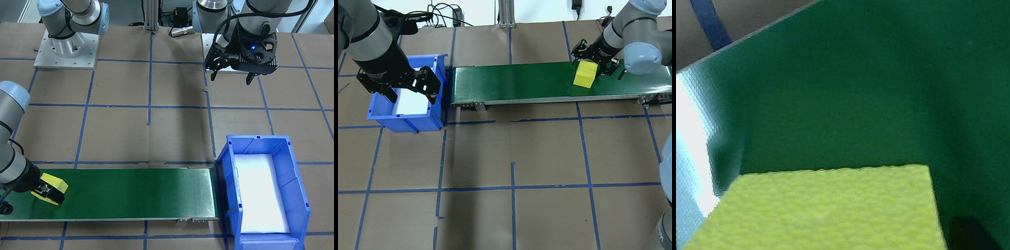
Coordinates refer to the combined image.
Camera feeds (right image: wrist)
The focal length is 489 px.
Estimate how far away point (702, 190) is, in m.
0.166
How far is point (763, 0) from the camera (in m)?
0.223
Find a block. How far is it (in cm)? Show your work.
Location: (820, 236)
Opposite edges: (694, 237), (943, 237)
Apparent size = 943 - 694 = 249 px
Real size: about 6.1 cm
Distance = focal length * real size / apparent size = 489 * 6.1 / 249 = 12.0 cm
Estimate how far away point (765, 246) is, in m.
0.117
